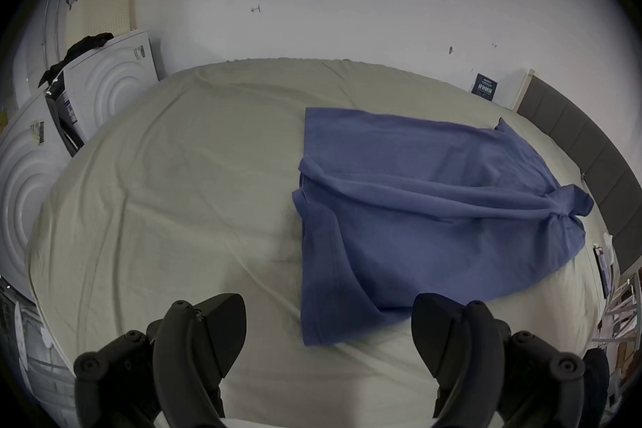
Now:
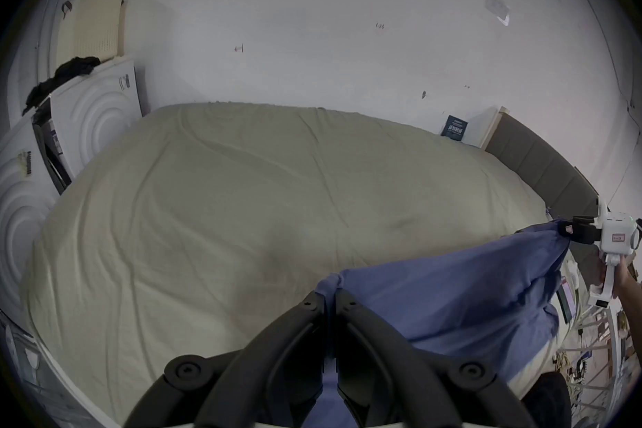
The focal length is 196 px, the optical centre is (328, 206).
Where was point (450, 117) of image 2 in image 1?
[479, 76]
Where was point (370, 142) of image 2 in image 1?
[399, 84]
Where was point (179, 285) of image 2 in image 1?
[174, 200]
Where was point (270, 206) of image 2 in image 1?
[291, 121]
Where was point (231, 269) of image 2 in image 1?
[238, 178]
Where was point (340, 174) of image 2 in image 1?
[369, 101]
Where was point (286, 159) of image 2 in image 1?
[310, 89]
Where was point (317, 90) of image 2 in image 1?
[339, 44]
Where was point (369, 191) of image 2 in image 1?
[403, 117]
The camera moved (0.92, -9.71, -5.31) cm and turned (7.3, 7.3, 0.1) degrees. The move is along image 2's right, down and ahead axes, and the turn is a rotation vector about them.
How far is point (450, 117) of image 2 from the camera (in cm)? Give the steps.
Match in image 1: (479, 76)
Lens distortion: too large to triangulate
Depth ≈ 98.3 cm
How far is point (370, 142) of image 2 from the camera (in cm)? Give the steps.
Match in image 1: (399, 84)
Lens distortion: too large to triangulate
Depth ≈ 63.7 cm
